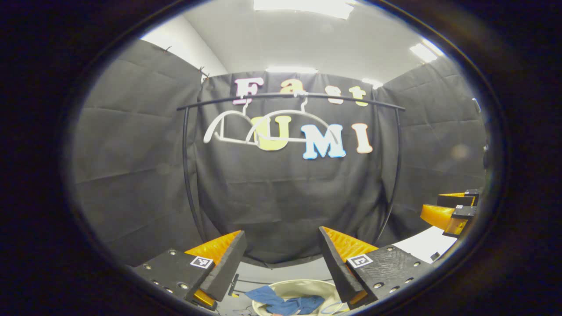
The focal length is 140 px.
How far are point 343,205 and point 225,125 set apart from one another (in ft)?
3.38

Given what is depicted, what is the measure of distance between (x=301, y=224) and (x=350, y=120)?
3.023 ft

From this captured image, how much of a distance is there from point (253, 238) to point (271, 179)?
20.50 inches

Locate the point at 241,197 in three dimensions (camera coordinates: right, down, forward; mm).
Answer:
(-266, 295, 902)

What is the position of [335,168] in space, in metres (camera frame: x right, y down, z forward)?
(0.370, 0.069, 0.893)

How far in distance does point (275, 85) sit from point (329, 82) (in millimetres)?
465

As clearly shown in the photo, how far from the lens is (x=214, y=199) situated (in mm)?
895

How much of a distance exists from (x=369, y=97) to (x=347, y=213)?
108.4cm

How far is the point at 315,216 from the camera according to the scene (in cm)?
86.9

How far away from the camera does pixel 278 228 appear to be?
0.85m

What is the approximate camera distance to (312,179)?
900mm

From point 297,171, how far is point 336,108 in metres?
0.61

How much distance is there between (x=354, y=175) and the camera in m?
0.87

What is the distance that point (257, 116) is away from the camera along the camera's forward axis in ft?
3.03

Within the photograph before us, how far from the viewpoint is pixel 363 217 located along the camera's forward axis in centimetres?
84.7

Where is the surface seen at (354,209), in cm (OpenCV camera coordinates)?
(54.1, 41.7, 86.3)

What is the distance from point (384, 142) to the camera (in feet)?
2.79

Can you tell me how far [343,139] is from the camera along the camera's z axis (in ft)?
3.04
